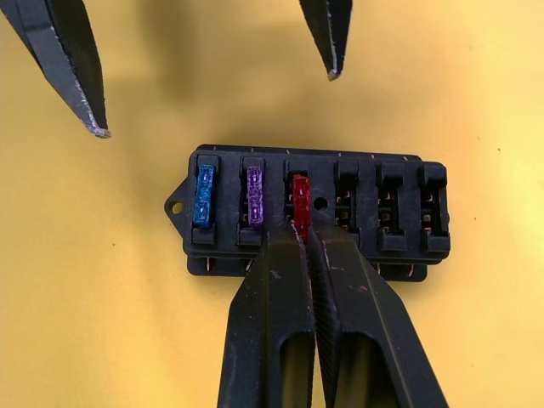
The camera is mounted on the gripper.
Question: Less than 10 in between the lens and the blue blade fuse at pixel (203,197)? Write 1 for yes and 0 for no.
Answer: 1

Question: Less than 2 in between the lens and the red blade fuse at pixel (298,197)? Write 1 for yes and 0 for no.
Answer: 0

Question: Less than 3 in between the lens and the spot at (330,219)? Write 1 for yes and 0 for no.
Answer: 0

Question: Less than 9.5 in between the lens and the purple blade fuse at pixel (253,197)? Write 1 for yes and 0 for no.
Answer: 1

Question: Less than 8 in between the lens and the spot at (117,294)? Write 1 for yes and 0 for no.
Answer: 1

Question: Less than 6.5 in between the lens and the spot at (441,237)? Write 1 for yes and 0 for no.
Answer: 1

